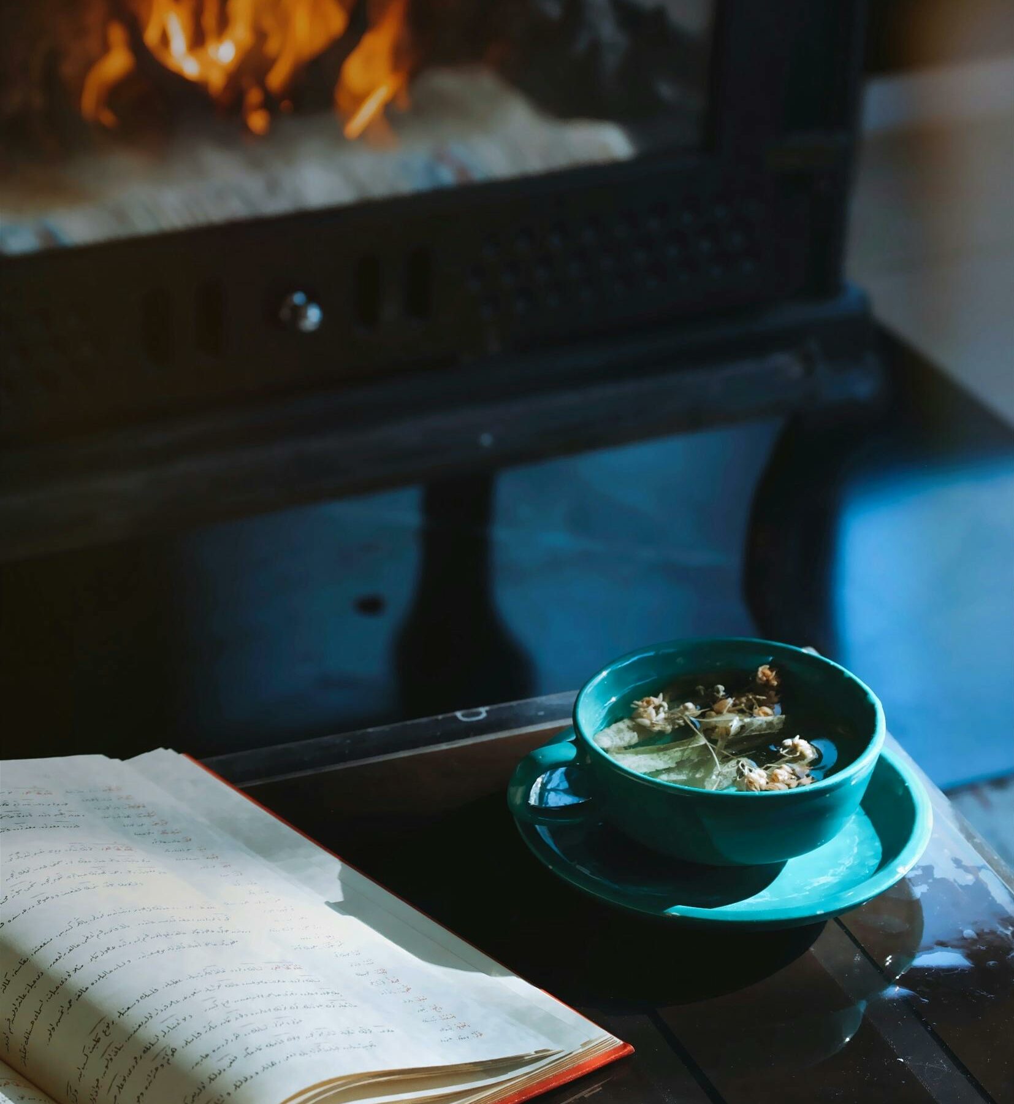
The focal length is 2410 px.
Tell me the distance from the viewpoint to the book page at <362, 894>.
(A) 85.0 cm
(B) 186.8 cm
(A) 85.0 cm
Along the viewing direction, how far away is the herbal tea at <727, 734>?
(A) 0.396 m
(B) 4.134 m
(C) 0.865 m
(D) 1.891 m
(C) 0.865 m
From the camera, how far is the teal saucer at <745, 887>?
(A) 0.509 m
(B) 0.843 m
(B) 0.843 m
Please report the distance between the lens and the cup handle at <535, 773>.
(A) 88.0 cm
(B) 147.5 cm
(A) 88.0 cm
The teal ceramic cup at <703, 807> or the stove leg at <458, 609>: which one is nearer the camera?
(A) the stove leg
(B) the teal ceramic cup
(B) the teal ceramic cup
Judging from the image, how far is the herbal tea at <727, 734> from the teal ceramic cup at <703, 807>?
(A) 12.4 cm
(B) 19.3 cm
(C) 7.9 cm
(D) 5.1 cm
(D) 5.1 cm
